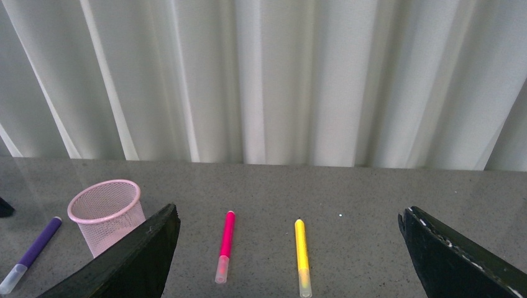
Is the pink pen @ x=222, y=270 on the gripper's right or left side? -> left
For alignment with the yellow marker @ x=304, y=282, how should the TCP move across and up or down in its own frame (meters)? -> 0.048m to the right, 0.265m down
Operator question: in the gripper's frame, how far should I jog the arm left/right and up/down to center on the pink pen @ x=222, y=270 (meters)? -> 0.064m to the left, 0.268m down
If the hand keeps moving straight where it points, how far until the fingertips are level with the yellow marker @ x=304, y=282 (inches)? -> 6.4in
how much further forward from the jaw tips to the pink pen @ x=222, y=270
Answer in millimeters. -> 183mm
